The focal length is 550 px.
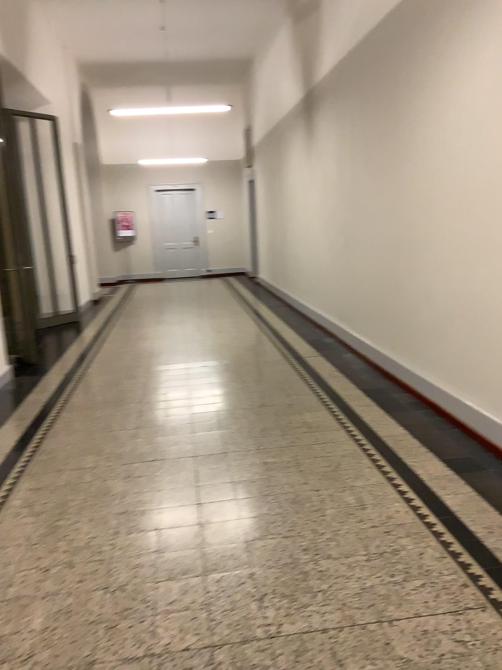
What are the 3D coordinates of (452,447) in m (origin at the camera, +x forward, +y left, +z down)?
(3.33, -1.22, 0.72)

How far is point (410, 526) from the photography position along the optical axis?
2.57 m

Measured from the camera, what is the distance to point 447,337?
368 cm

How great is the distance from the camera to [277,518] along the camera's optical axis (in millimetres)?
2686

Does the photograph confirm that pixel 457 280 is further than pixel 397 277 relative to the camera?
No

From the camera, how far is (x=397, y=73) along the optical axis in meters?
4.16

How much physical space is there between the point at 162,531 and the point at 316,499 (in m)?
0.79

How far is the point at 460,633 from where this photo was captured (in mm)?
1906

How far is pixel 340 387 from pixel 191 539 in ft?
7.70

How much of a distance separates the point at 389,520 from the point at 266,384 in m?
2.27

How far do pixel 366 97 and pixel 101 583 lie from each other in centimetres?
434

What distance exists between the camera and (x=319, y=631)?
6.40ft

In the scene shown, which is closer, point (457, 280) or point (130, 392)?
point (457, 280)

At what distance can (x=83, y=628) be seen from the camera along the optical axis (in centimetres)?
202

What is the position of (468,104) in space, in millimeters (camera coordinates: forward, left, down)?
(3199, -1258, -1285)

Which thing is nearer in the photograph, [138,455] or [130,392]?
[138,455]

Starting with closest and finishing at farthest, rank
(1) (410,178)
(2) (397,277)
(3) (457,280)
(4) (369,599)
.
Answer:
(4) (369,599) < (3) (457,280) < (1) (410,178) < (2) (397,277)

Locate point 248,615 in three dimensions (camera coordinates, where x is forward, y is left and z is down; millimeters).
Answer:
(2045, 6, 1059)

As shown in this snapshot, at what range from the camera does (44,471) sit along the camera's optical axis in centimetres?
333

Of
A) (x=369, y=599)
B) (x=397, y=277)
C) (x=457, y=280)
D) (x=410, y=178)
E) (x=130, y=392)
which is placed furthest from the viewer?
(x=130, y=392)

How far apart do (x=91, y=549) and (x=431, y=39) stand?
3.60m

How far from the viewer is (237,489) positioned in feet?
9.80

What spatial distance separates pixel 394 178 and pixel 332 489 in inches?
100
